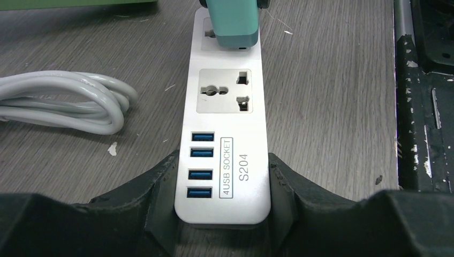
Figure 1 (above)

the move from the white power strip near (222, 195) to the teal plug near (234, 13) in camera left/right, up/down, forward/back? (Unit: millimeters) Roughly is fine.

right 6; up 99; forward 13

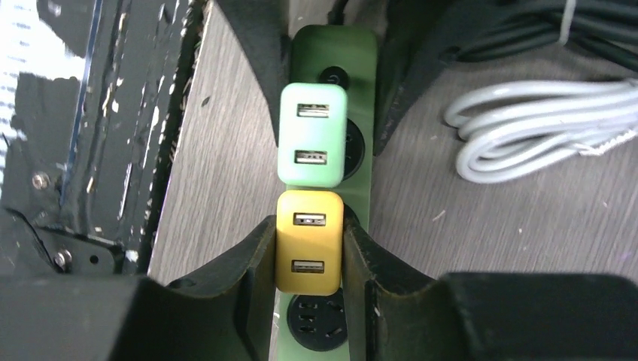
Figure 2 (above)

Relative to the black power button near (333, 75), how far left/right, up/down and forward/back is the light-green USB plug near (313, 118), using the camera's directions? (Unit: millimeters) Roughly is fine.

left 10; down 32; back 48

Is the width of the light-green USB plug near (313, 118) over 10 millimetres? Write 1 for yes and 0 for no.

1

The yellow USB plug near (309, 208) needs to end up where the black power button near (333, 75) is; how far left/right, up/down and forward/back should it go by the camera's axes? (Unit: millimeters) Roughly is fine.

right 12; up 66; forward 47

